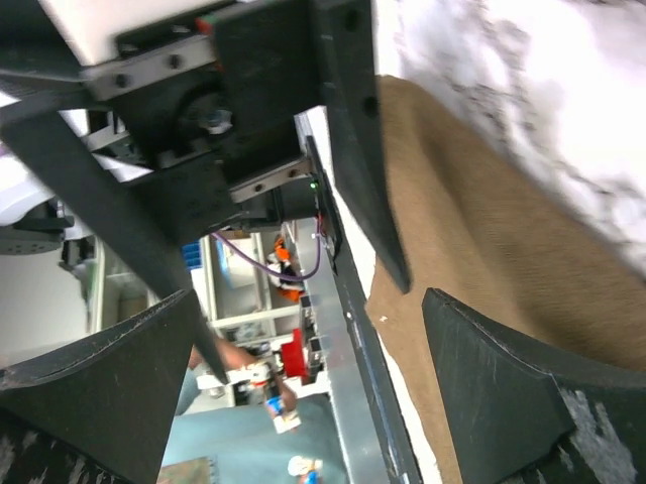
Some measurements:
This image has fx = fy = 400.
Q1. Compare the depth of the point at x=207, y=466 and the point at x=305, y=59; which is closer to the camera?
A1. the point at x=305, y=59

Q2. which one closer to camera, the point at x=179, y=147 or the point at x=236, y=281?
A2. the point at x=179, y=147

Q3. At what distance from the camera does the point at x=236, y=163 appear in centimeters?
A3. 20.2 centimeters

